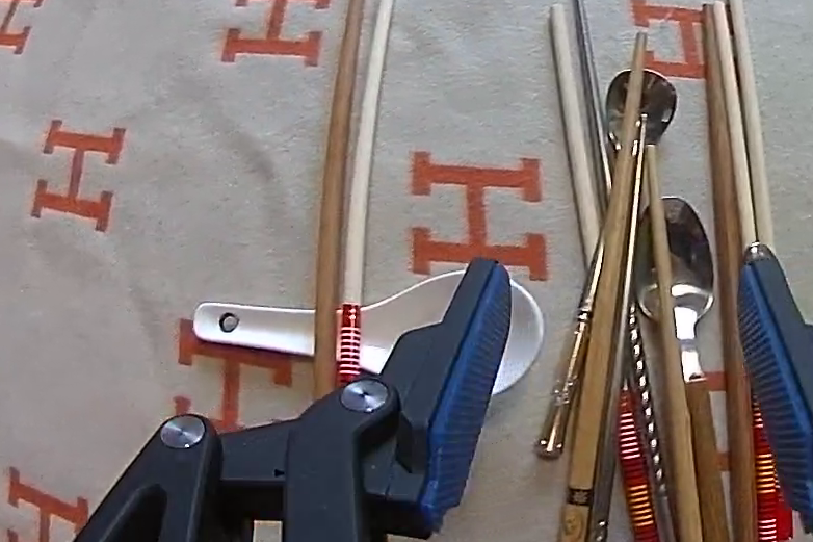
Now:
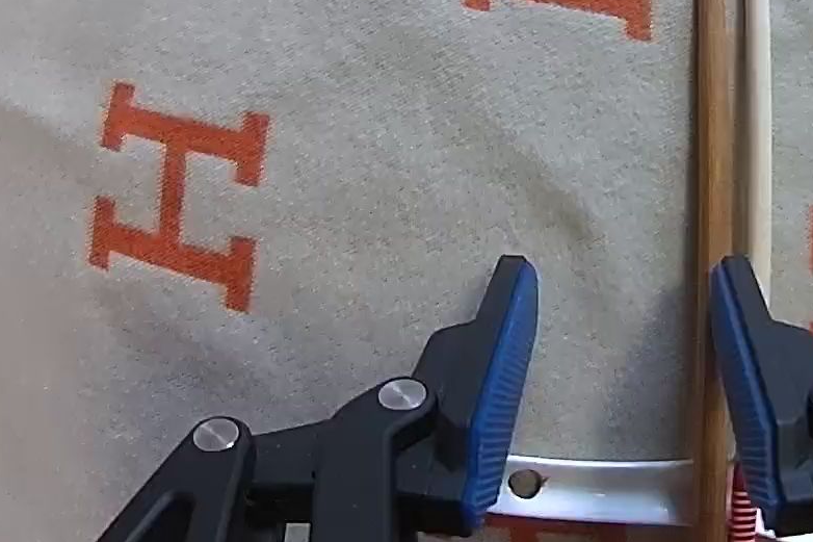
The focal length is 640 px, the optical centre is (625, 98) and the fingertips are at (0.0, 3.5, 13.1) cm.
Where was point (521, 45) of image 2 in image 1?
[247, 77]
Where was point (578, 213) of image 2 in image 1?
[267, 163]
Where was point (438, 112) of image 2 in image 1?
[203, 117]
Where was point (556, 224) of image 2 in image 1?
[256, 170]
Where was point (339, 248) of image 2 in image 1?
[151, 192]
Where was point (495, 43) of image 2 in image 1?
[234, 78]
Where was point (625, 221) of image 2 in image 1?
[292, 165]
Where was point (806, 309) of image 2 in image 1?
[404, 217]
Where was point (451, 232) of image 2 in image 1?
[205, 178]
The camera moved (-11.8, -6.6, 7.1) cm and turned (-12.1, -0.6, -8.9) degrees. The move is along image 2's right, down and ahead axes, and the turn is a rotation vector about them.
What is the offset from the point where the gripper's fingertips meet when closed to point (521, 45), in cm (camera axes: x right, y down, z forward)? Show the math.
Match in image 1: (247, 77)
Lens distortion: too large to triangulate
Depth by eye ≈ 14.5 cm
Right of the camera = (x - centre x) · depth / focal length = (521 - 625) · 14.5 / 640 = -2.4 cm
Down from the camera = (y - centre y) · depth / focal length = (45 - 98) · 14.5 / 640 = -1.2 cm
From the fingertips = (right, down, depth) - fingertips = (-2.4, -1.2, 14.5) - (0.0, 3.5, 13.1) = (-2.4, -4.7, 1.4) cm
If I closed now, would that point be between the fingertips? no
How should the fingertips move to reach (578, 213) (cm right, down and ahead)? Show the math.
Match in image 1: (267, 163)
Lens distortion: too large to triangulate
Depth by eye ≈ 13.7 cm
Right of the camera = (x - centre x) · depth / focal length = (578 - 625) · 13.7 / 640 = -1.0 cm
Down from the camera = (y - centre y) · depth / focal length = (213 - 98) · 13.7 / 640 = 2.5 cm
From the fingertips = (right, down, depth) - fingertips = (-1.0, 2.5, 13.7) - (0.0, 3.5, 13.1) = (-1.0, -1.0, 0.6) cm
If I closed now, would that point be between the fingertips? maybe
